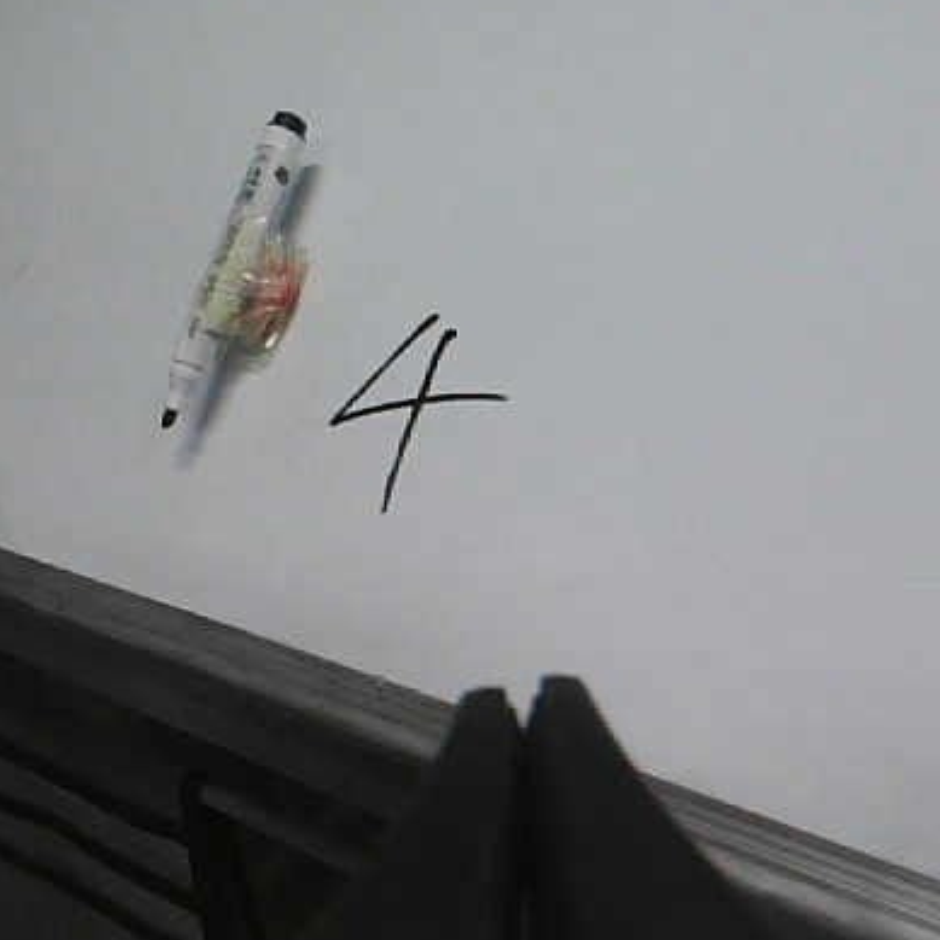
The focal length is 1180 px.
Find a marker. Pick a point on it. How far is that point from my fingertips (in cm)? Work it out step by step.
Where the fingertips would meet: pixel (533, 772), depth ≈ 11.7 cm
Marker: pixel (271, 172), depth ≈ 45.7 cm
Ahead = object depth − fingertip depth = 45.7 − 11.7 = 34.0 cm
Right of the fingertips ≈ -9.9 cm
Down from the fingertips ≈ -13.9 cm
Total distance = √(ahead² + right² + down²) = √(34.0² + (-9.9)² + (-13.9)²) = 38.0 cm
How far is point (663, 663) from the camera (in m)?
0.325
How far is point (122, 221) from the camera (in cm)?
54.8
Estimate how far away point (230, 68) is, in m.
0.538
